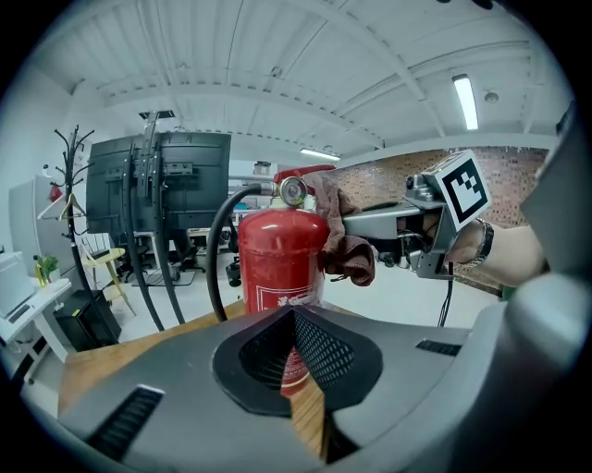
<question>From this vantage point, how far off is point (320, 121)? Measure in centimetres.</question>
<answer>Roughly 234.1 cm.</answer>
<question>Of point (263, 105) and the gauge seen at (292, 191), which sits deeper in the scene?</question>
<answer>Point (263, 105).</answer>
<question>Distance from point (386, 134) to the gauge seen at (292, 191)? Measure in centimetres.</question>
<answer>Roughly 385.3 cm.</answer>
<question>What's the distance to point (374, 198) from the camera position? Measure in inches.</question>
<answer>Roughly 129.6 in.</answer>
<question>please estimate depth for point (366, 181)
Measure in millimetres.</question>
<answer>Roughly 3436 mm.</answer>
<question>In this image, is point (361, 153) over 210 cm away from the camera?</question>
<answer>Yes.</answer>
